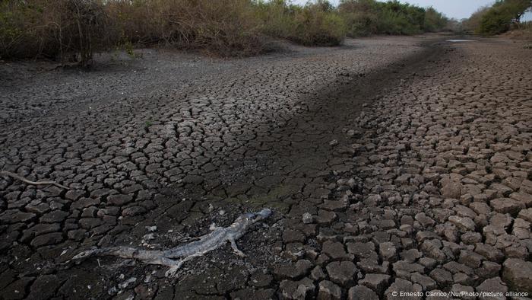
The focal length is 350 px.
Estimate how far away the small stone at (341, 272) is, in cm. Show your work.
Edge pixels: (326, 271), (357, 271)
Real span ≈ 16.8 cm
Span in pixels = 357 - 326 = 31 px
Distance from the camera = focal length × real span / span in pixels = 350 × 16.8 / 31 = 189.7 cm
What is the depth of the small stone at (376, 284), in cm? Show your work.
Edge pixels: (358, 283), (389, 283)
Real span ≈ 16.0 cm
Span in pixels = 389 - 358 = 31 px
Distance from the camera = focal length × real span / span in pixels = 350 × 16.0 / 31 = 180.6 cm
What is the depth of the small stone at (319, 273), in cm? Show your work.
Edge pixels: (315, 266), (323, 279)
Real span ≈ 8.2 cm
Span in pixels = √((323 - 315)² + (279 - 266)²) = 15 px
Distance from the camera = focal length × real span / span in pixels = 350 × 8.2 / 15 = 191.3 cm
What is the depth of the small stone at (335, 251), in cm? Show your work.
Edge pixels: (321, 251), (352, 255)
Real span ≈ 18.1 cm
Span in pixels = √((352 - 321)² + (255 - 251)²) = 31 px
Distance from the camera = focal length × real span / span in pixels = 350 × 18.1 / 31 = 204.4 cm
